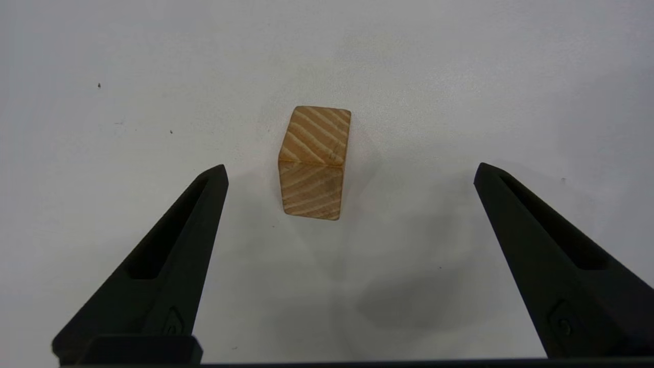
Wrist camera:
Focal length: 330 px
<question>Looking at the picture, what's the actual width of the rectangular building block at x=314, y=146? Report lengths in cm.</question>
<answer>Approximately 2.5 cm</answer>
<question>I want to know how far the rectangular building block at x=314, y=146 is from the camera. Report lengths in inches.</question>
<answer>Approximately 5.0 in</answer>
